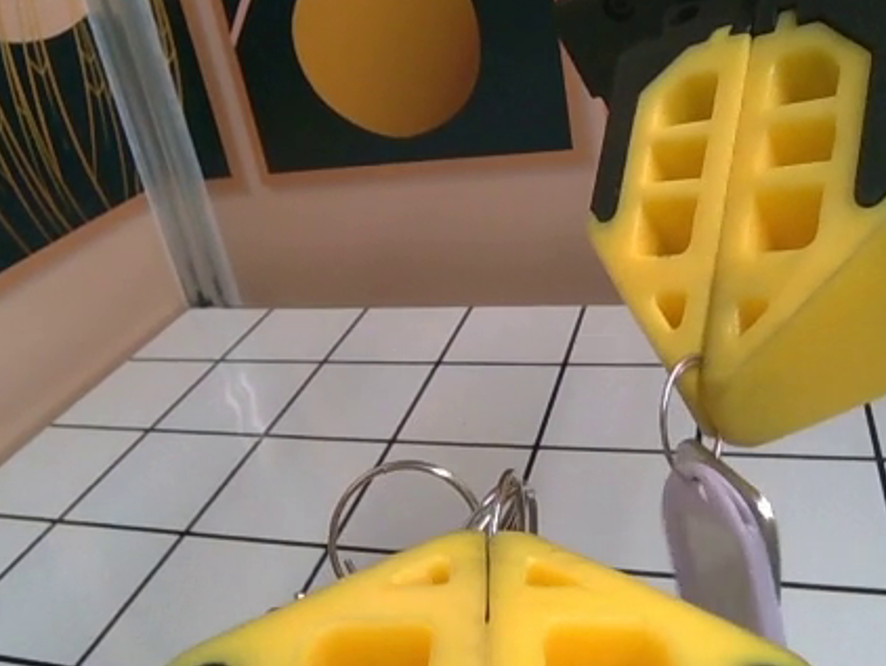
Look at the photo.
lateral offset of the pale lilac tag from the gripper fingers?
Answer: 3.0 centimetres to the right.
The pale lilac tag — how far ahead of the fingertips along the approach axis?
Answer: 1.1 centimetres.
